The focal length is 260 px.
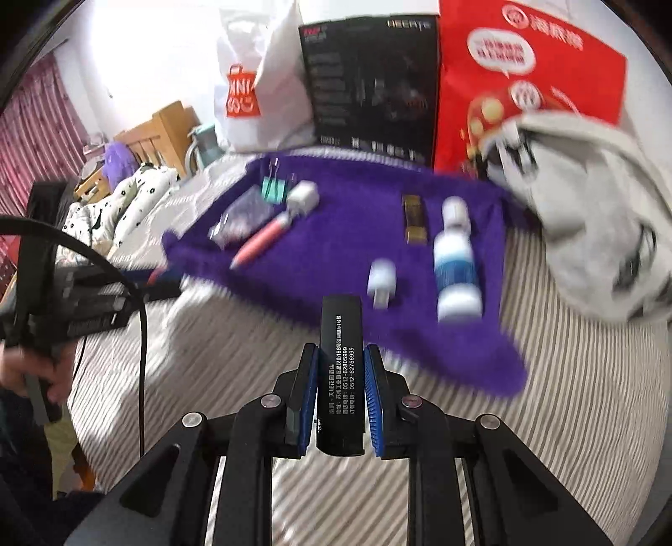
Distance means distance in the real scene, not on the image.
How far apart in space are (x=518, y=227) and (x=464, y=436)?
28.7cm

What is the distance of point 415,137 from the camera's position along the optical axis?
314 mm

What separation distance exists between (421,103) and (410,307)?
10.58 inches

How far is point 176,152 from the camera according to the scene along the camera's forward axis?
70.1cm

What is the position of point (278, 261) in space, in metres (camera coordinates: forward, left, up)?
(0.263, 0.065, 0.026)

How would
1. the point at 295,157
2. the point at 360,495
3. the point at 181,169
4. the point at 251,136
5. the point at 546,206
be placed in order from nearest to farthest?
the point at 360,495
the point at 546,206
the point at 295,157
the point at 251,136
the point at 181,169

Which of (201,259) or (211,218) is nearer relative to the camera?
(201,259)

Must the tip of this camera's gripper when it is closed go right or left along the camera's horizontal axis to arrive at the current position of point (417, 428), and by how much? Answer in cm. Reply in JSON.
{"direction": "right", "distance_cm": 2.1}

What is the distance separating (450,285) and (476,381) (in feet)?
0.25

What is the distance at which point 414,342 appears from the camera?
0.17 m

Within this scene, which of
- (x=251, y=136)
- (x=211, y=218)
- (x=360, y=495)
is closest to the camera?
(x=360, y=495)

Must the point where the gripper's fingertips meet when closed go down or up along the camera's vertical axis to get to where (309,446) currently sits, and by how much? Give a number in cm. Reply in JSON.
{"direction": "down", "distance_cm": 8.0}

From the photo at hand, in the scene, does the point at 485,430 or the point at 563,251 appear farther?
the point at 563,251

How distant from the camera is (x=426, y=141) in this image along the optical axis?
309 mm

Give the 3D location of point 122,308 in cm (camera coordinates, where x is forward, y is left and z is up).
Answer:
(12.4, 14.4, -1.4)

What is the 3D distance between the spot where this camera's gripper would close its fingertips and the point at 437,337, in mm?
70

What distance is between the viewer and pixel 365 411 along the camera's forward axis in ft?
0.33

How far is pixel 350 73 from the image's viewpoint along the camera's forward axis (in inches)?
10.94

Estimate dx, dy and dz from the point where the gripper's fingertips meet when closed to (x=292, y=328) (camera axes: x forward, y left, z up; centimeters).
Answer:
(9.0, 4.3, 0.0)

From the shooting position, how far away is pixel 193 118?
673mm

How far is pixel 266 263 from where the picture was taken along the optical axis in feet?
0.86

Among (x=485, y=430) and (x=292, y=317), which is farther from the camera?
(x=292, y=317)

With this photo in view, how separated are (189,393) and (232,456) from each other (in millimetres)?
185

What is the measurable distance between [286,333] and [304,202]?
152 mm

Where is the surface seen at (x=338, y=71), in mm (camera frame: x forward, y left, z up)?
(283, 5, 315)

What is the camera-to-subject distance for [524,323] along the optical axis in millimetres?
193

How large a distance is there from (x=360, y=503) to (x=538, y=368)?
0.586 feet
